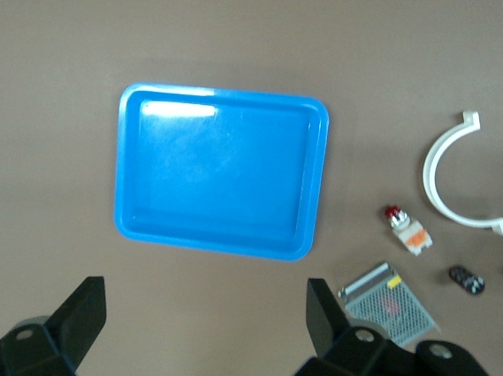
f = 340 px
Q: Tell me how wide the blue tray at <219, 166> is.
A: 0.331 metres
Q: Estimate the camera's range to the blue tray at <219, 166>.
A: 0.574 metres
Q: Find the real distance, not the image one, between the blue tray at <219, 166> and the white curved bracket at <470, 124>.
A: 0.388 metres
